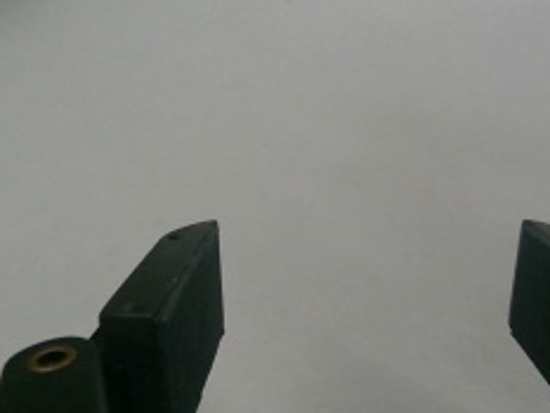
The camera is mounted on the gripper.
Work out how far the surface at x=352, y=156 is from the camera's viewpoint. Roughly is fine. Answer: 0.21 meters from the camera.
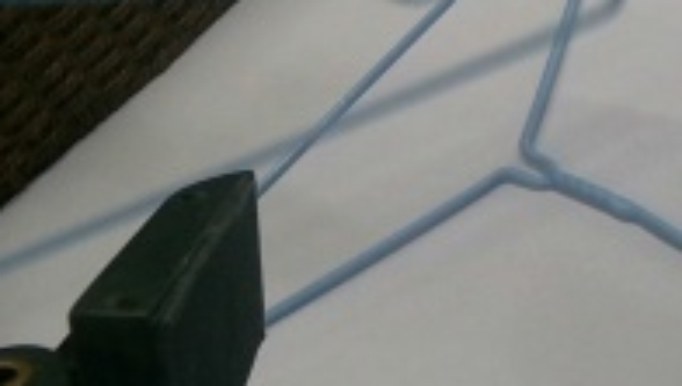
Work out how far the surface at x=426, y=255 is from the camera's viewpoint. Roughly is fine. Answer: 0.27 meters from the camera.
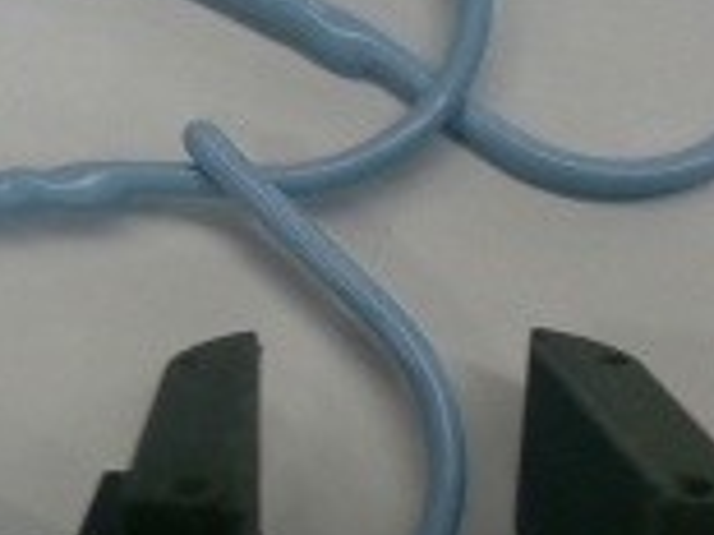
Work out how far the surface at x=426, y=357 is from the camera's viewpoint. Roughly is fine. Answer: 0.11 meters from the camera.
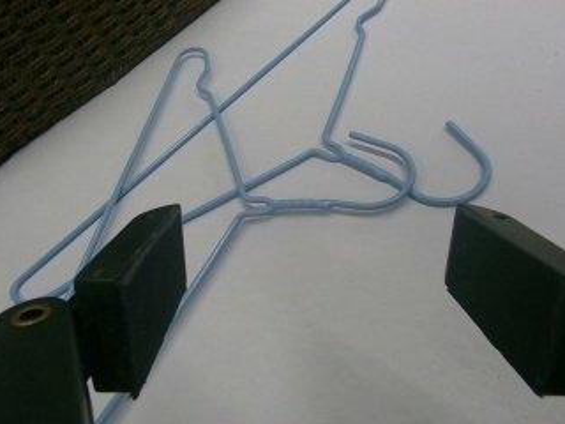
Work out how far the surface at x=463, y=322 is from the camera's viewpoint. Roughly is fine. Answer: 0.17 meters from the camera.
